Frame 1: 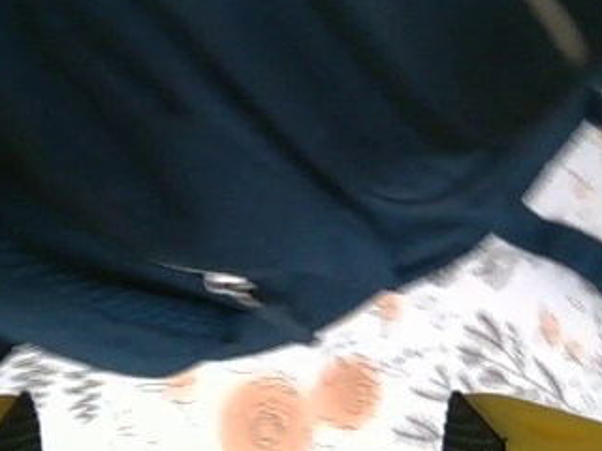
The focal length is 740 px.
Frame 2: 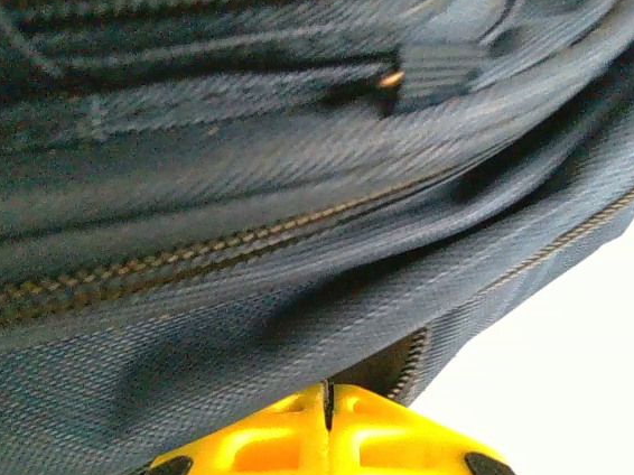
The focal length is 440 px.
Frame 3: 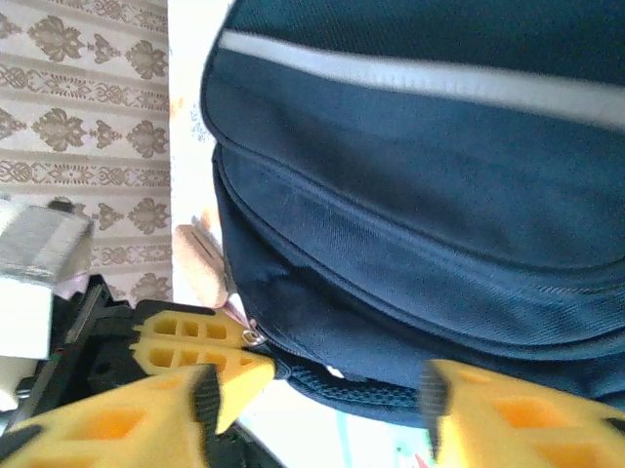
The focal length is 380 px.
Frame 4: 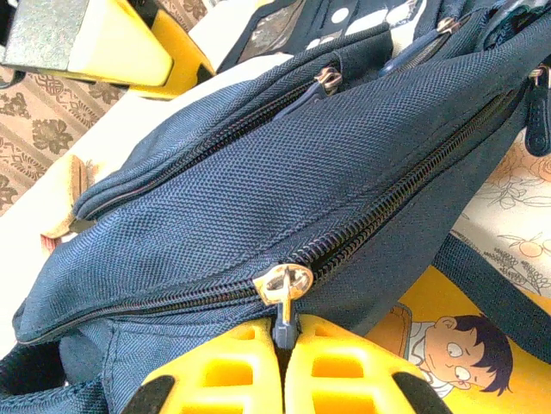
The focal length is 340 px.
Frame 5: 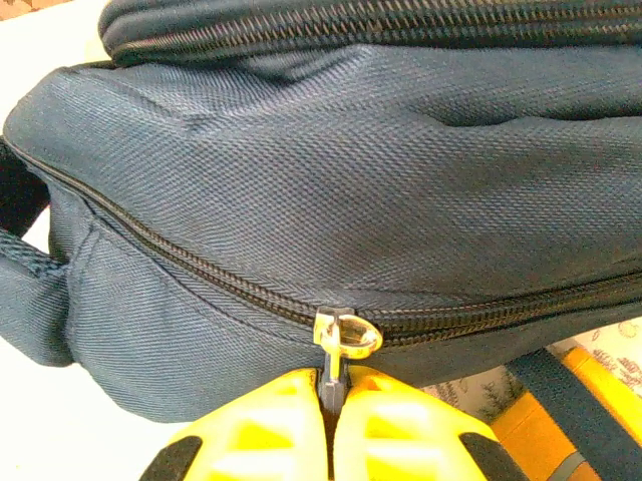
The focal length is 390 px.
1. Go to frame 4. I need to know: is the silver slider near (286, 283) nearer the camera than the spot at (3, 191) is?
yes
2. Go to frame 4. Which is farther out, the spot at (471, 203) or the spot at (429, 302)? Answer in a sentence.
Between the spot at (429, 302) and the spot at (471, 203), the one that lies farther from the camera is the spot at (471, 203).
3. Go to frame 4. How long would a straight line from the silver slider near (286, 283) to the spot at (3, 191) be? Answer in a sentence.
Between the silver slider near (286, 283) and the spot at (3, 191), the distance is 29.0 inches.
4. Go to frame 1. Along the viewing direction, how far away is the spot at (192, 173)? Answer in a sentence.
Looking through the camera, the spot at (192, 173) is about 6.9 inches away.
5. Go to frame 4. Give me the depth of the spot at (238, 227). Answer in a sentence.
As far as I can tell, the spot at (238, 227) is 3.4 inches from the camera.
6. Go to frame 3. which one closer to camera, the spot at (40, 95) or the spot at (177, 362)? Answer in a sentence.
Checking the spot at (40, 95) against the spot at (177, 362), the one with less depth is the spot at (177, 362).
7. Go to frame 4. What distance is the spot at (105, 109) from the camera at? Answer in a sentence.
The depth of the spot at (105, 109) is 27.1 inches.
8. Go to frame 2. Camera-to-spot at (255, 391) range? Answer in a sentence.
The distance from the camera to the spot at (255, 391) comes out to 2.7 inches.
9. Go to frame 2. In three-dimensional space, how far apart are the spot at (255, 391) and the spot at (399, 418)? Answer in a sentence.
The estimated distance from the spot at (399, 418) to the spot at (255, 391) is 1.0 inches.
